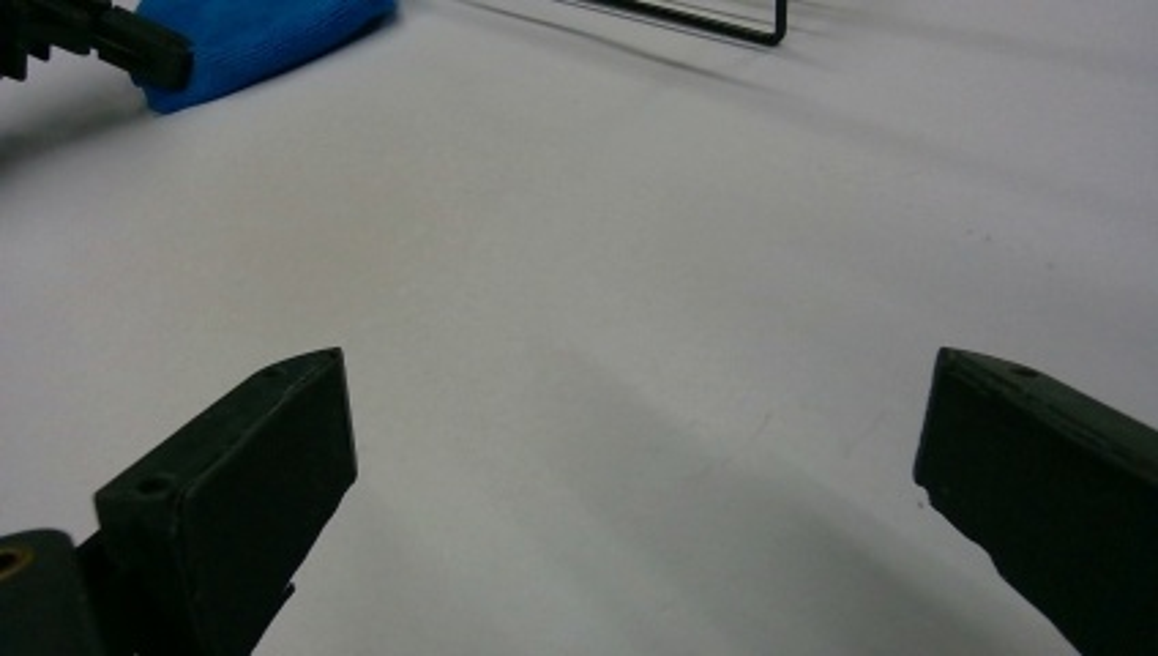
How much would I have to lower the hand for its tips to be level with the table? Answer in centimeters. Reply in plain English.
I'd estimate 4.1 cm.

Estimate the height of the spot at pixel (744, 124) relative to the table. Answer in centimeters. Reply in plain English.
It's 0.0 cm up.

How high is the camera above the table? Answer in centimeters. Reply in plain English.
It's 13.4 cm up.

